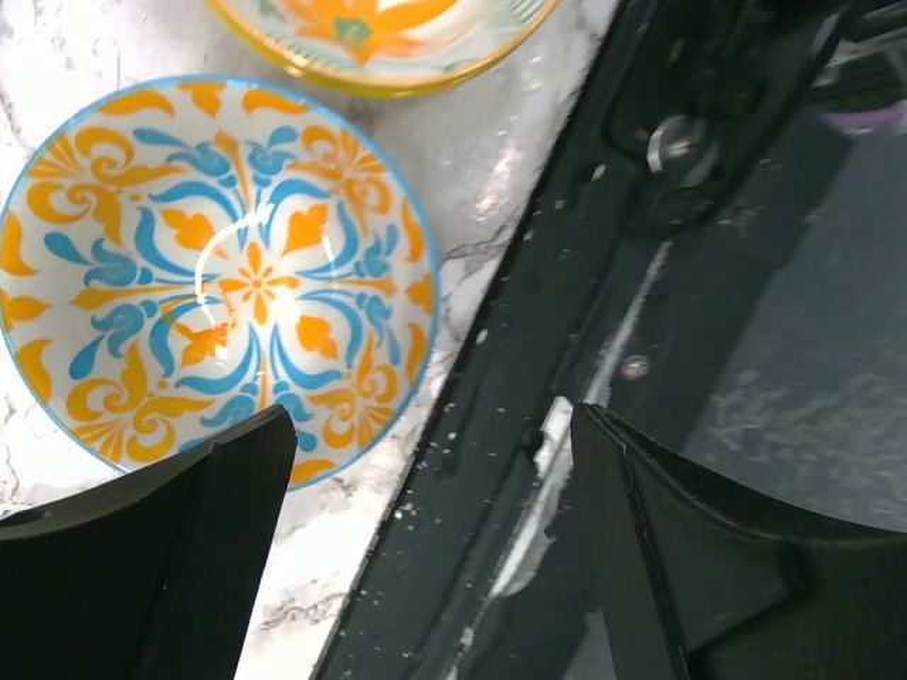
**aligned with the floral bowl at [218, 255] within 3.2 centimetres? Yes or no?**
no

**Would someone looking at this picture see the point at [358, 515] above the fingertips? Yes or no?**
no

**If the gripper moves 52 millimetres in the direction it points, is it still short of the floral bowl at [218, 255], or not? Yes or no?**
yes

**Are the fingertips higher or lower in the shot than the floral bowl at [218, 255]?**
lower

